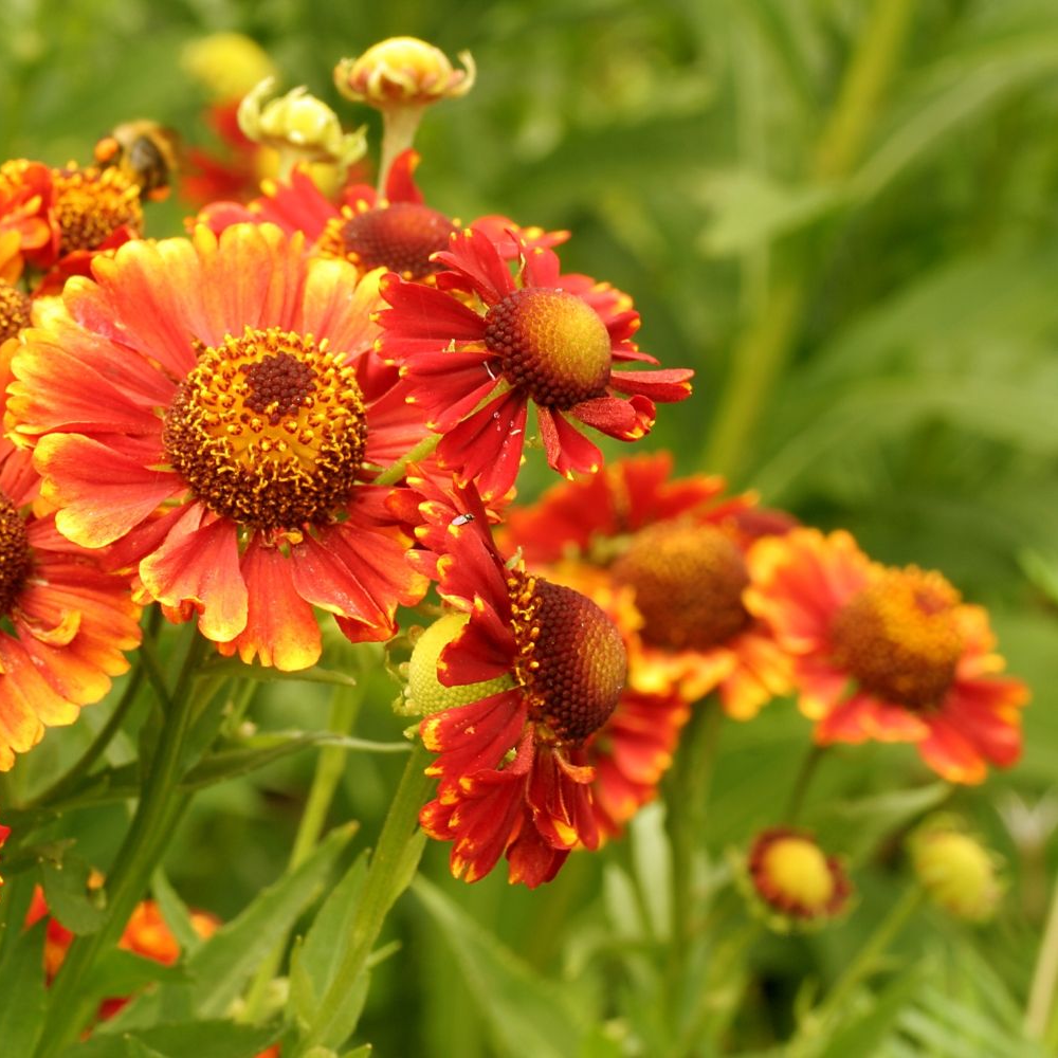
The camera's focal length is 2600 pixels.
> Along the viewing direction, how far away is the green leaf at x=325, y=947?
About 12.2 inches
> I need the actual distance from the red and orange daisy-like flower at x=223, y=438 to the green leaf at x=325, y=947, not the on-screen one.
About 2.7 inches
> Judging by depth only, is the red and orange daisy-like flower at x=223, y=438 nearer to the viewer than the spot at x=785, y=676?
Yes
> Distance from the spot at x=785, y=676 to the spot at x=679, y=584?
About 0.8 inches
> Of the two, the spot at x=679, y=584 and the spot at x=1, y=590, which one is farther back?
The spot at x=679, y=584
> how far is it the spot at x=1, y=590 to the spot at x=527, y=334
About 2.5 inches
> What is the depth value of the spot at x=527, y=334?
About 10.3 inches
